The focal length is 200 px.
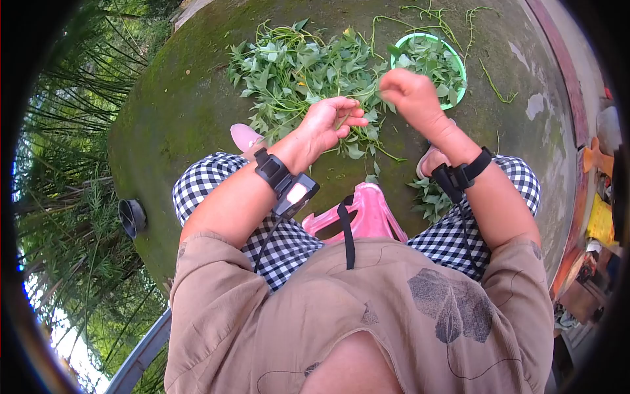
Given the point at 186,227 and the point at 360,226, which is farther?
the point at 360,226

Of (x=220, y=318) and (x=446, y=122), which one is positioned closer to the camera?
(x=220, y=318)

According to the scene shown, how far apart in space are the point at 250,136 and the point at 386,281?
2.185 feet

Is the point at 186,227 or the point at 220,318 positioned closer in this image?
the point at 220,318

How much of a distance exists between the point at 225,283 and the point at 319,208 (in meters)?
0.604

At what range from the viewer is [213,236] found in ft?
0.789

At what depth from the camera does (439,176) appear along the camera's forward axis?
0.297 m

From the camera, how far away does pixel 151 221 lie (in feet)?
3.487

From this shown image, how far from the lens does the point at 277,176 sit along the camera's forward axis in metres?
0.278

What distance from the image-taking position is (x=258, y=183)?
10.68 inches

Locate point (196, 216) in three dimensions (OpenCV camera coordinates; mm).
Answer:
(-175, 25, 241)

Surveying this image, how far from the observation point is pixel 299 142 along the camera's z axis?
29.0cm

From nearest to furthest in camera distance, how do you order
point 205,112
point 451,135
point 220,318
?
point 220,318, point 451,135, point 205,112

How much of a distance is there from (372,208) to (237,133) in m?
0.573

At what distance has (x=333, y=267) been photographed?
11.69 inches

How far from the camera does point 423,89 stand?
0.757 ft

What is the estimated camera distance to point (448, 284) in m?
0.205

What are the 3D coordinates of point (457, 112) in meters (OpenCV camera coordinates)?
(0.524, -0.333, 0.605)

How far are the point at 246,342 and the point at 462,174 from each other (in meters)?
0.340

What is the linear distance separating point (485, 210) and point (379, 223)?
321 mm

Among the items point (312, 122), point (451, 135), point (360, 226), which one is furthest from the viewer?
point (360, 226)

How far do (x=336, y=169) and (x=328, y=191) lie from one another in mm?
87

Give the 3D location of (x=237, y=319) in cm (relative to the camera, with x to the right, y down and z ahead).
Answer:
(-8.3, 11.9, 16.0)
